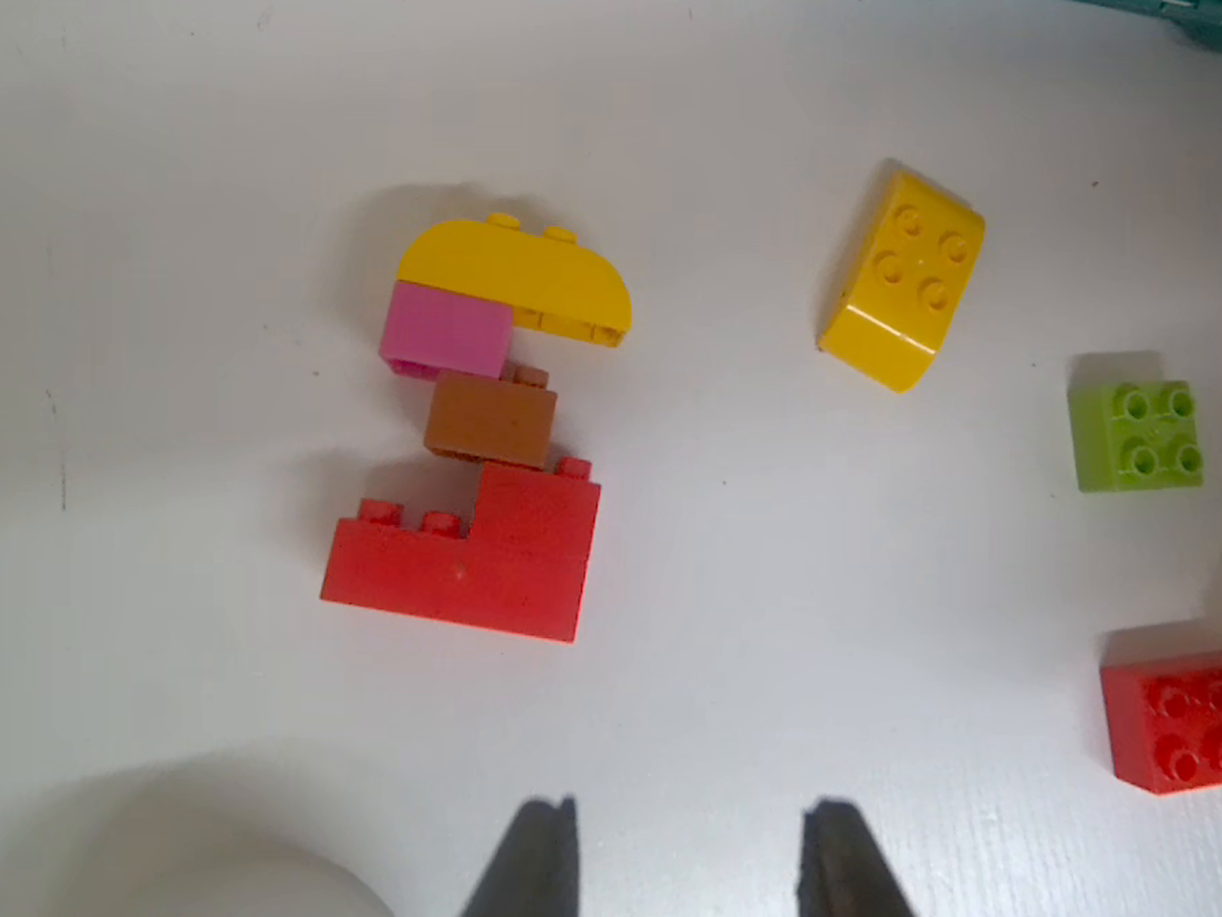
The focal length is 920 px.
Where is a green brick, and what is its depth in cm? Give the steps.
Position in the image: (1127, 421)
Endpoints: (1073, 440), (1195, 433)
Size in the image = √((1195 − 1073)² + (440 − 433)²) = 122 px
Actual size ≈ 3.6 cm
Distance from the camera = focal length × actual size / size in the image = 920 × 3.6 / 122 = 27.1 cm
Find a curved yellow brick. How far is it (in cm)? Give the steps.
Position in the image: (562, 290)
Endpoints: (418, 240), (629, 302)
Size in the image = √((629 − 418)² + (302 − 240)²) = 220 px
Actual size ≈ 5.8 cm
Distance from the camera = focal length × actual size / size in the image = 920 × 5.8 / 220 = 24.3 cm
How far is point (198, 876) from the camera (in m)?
0.227
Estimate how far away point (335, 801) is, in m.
0.242
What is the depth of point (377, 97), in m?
0.278
